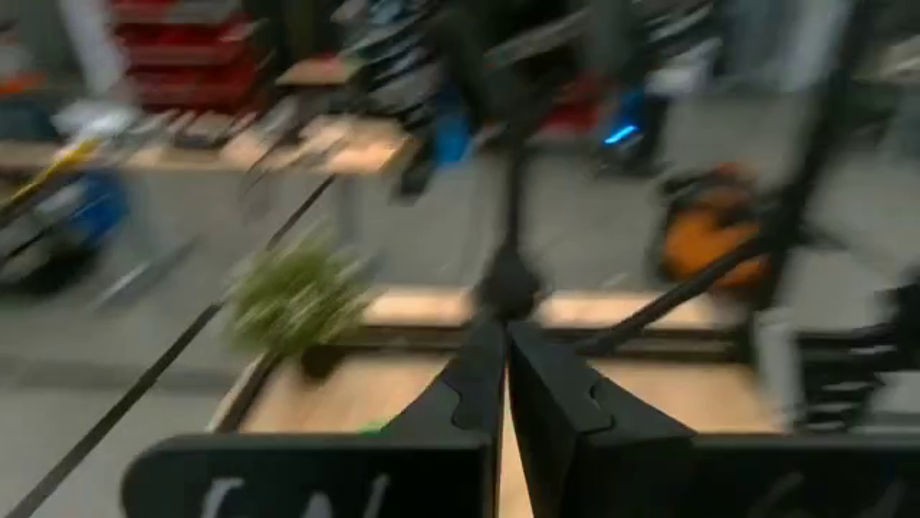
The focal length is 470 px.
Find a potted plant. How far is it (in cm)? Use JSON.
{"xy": [298, 301], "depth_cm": 57.7}
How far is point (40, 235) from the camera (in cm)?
235.6
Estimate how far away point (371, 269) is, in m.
2.62
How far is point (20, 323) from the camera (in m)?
2.20
